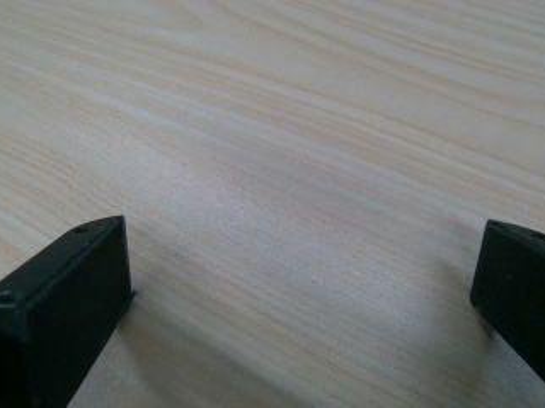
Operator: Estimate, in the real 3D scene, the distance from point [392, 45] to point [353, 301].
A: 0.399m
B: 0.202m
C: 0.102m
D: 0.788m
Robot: C
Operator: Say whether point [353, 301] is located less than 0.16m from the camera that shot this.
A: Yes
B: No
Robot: A
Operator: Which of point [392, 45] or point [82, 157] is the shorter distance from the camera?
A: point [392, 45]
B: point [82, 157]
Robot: B
